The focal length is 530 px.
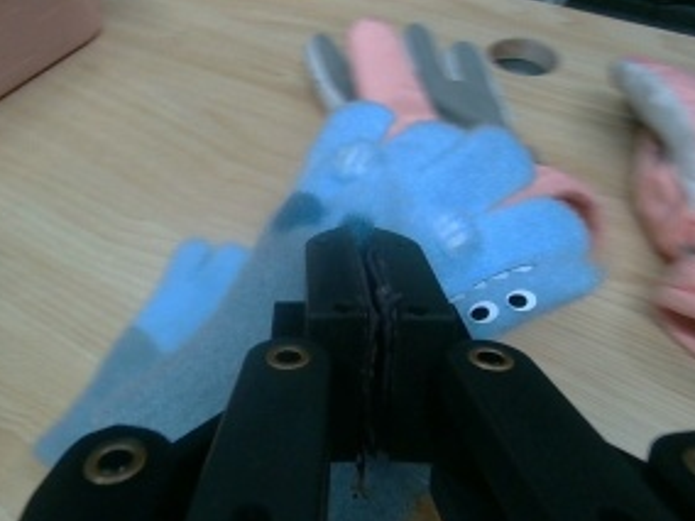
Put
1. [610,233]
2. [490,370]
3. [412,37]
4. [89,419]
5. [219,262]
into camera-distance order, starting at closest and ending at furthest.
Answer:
[490,370] → [89,419] → [219,262] → [610,233] → [412,37]

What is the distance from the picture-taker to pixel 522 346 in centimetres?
24.9

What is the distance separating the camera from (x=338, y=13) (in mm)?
427

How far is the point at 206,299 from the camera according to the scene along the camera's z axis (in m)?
0.244

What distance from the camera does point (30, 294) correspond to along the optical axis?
0.837 ft

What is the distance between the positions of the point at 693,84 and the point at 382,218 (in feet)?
0.859

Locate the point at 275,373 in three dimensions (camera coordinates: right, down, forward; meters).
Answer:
(-0.009, 0.014, 0.068)

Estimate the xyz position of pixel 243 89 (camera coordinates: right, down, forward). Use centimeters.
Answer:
(-7.3, -11.9, 36.3)

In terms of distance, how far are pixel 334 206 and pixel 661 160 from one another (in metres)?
0.241

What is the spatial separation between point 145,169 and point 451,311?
0.910ft

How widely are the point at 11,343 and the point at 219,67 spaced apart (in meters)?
0.237

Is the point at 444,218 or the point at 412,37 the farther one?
the point at 412,37

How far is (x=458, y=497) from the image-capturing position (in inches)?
2.79

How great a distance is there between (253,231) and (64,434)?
0.433 feet

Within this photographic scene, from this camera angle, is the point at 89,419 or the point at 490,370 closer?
the point at 490,370

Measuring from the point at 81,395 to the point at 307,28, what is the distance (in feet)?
1.042

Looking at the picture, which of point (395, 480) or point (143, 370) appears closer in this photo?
point (395, 480)

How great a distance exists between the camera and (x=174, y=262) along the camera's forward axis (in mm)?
262

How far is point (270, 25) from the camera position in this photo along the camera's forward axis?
41.4 centimetres

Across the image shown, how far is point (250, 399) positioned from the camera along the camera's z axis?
0.204 ft

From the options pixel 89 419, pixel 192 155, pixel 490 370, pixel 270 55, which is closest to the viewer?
pixel 490 370

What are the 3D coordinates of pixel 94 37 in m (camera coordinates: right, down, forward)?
(-0.198, -0.174, 0.396)

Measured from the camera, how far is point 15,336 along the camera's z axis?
24.1 centimetres
